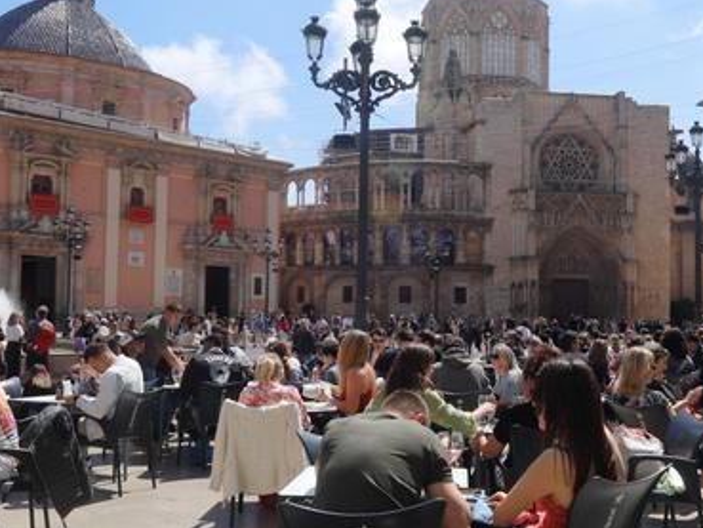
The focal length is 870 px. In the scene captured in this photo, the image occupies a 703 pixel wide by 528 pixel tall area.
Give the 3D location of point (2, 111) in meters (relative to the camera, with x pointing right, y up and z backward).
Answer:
(-12.26, 5.38, -31.10)

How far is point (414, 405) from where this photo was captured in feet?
12.7

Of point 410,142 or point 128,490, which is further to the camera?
point 410,142

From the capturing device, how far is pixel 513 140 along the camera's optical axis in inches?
1654

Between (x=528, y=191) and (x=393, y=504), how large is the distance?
129 ft

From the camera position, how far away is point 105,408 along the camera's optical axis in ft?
23.2

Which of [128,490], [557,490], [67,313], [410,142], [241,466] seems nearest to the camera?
[557,490]

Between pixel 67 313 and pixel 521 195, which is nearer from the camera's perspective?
pixel 67 313

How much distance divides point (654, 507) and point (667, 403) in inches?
36.7

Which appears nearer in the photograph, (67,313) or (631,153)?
(67,313)

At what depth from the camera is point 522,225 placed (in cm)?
4123

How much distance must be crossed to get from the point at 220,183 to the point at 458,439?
28888 mm

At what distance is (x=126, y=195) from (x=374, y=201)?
12.8 meters

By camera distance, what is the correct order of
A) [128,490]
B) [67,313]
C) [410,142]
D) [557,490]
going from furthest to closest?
1. [410,142]
2. [67,313]
3. [128,490]
4. [557,490]

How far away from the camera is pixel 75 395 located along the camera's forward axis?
800cm

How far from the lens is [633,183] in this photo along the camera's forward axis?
141 feet

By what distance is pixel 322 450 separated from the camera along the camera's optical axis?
3170 millimetres

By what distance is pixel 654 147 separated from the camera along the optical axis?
4340 centimetres

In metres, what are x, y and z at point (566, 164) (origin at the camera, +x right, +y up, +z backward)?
(10.70, 4.91, -42.77)

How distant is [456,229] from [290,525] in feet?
129

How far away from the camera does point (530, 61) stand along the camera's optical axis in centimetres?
4859

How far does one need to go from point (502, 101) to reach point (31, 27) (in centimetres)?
2160

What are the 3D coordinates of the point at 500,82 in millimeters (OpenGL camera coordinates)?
(8195, 9922, -47505)
